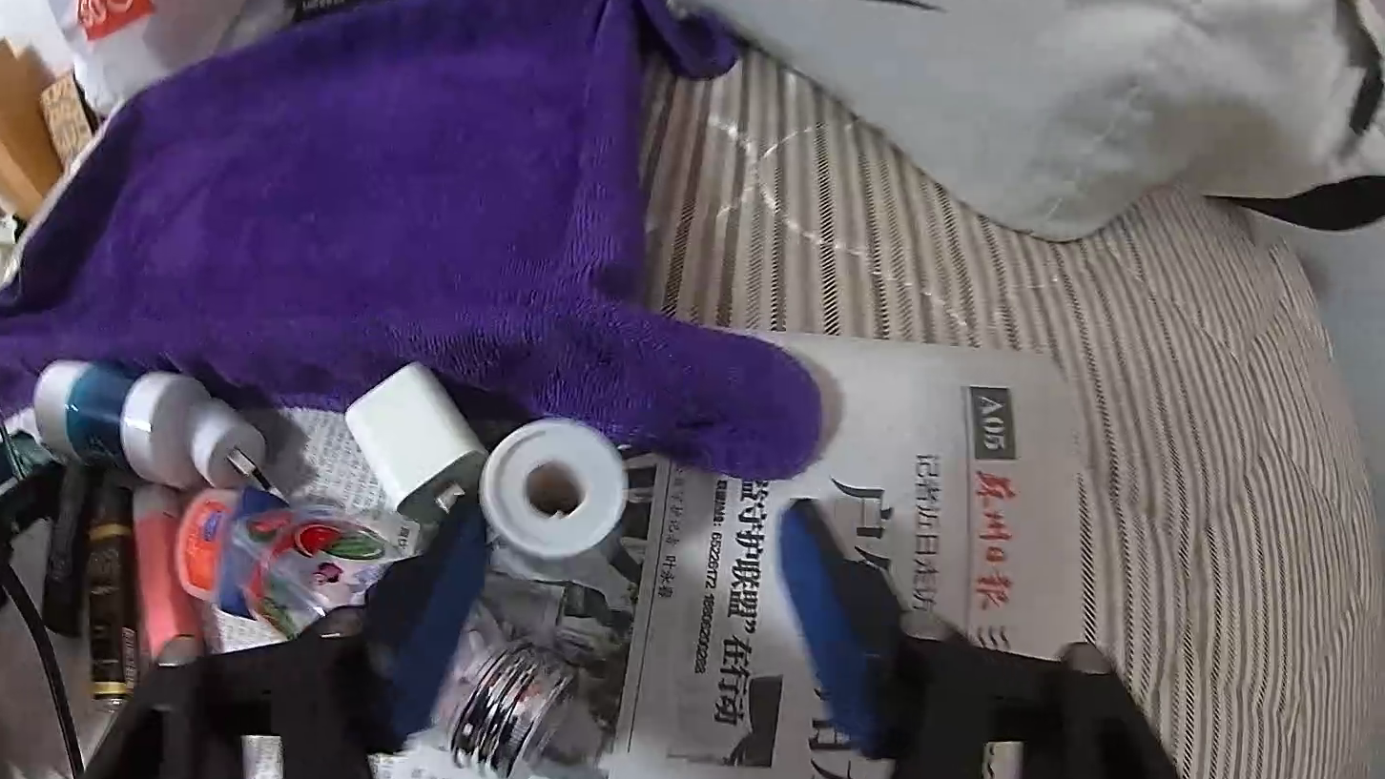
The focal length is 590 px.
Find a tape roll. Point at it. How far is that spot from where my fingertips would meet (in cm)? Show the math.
Where the fingertips would meet: at (639, 521), depth ~ 12.9 cm
Tape roll: at (555, 482), depth ~ 12.0 cm
Ahead = object depth - fingertip depth = 12.0 - 12.9 = -0.9 cm
Right of the fingertips ~ -1.8 cm
Down from the fingertips ~ -1.1 cm
Straight-line distance = sqrt(ahead**2 + right**2 + down**2) = sqrt((-0.9)**2 + (-1.8)**2 + (-1.1)**2) = 2.3 cm
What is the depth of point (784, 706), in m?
0.11
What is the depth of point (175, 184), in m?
0.23
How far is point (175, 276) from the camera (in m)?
0.20
